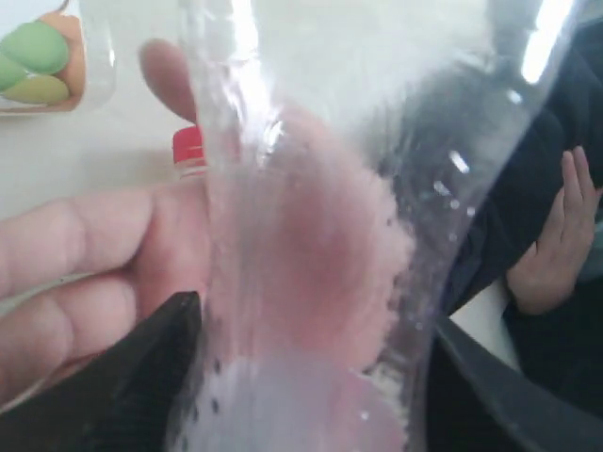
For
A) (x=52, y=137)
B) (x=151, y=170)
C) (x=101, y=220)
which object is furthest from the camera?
(x=151, y=170)

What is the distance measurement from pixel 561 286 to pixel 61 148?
503 mm

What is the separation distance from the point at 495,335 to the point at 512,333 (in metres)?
0.038

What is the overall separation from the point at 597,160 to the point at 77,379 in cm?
52.3

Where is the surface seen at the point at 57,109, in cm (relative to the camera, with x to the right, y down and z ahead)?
(-10.9, -4.3, 21.0)

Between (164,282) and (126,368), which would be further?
(164,282)

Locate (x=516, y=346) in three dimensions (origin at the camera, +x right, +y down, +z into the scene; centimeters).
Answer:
(24.8, 16.1, 53.6)

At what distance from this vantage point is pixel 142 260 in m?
0.148

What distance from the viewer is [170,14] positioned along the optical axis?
0.290 m

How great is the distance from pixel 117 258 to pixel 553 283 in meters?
0.502

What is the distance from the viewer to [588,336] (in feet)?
1.632

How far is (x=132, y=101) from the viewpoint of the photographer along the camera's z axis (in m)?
0.269

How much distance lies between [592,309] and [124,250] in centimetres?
53.1

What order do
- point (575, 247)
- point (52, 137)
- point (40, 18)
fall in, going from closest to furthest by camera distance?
point (40, 18)
point (52, 137)
point (575, 247)

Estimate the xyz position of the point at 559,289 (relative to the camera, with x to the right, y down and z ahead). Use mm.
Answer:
(284, 93, 514)

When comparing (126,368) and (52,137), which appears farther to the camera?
(52,137)

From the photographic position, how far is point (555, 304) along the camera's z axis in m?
0.525

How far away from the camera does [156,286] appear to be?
5.86 inches

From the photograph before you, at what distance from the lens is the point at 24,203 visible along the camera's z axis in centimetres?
22.8

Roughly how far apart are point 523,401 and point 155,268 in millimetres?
113

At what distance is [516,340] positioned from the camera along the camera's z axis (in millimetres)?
535

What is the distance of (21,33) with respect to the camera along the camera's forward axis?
17.9cm

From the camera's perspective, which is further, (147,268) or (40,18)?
(40,18)
